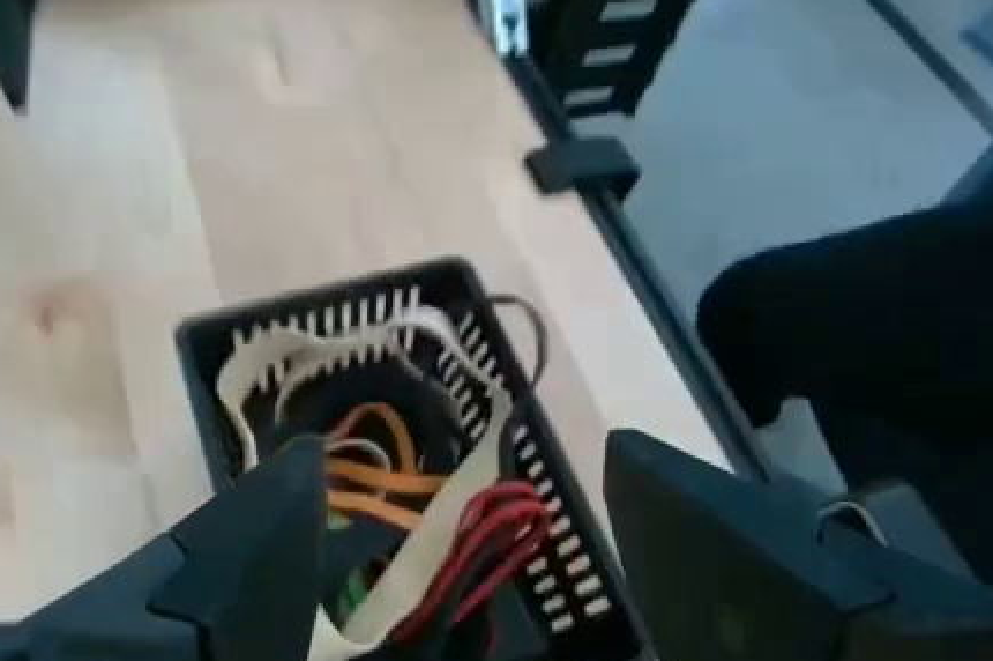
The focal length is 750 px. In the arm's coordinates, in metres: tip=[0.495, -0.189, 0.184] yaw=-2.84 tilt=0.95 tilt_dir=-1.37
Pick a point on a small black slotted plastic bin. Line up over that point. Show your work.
Small black slotted plastic bin: at (573, 590)
Going straight down, the gripper lands at: (368, 641)
Offset right in the picture: about 0.069 m
Offset up in the picture: about 0.019 m
Picture right, in the arm's axes = (cos(yaw), sin(yaw)) = (cos(-2.84), sin(-2.84)) = (-0.955, -0.297)
Picture up, in the arm's axes = (-sin(yaw), cos(yaw)) = (0.297, -0.955)
Move = offset right * picture right + offset up * picture up = 0.069 * (-0.955, -0.297) + 0.019 * (0.297, -0.955) = (-0.060, -0.039) m
Goal = tip + move = (0.495, -0.189) + (-0.060, -0.039) = (0.435, -0.228) m
Distance to move = sqrt((-0.060)^2 + (-0.039)^2) = 0.072 m
Lined up before moving (within 0.02 m)? 0.072 >= 0.02, so no
